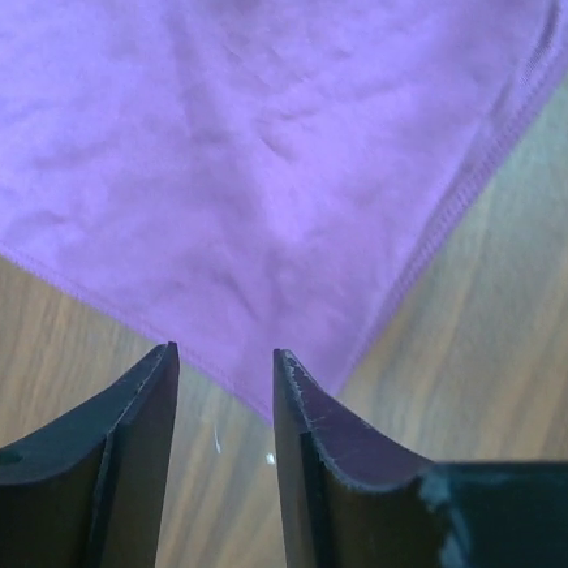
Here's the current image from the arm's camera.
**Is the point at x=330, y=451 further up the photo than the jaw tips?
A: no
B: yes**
A

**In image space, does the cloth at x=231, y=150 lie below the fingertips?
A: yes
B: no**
B

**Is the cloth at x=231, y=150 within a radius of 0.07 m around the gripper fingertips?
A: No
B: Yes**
A

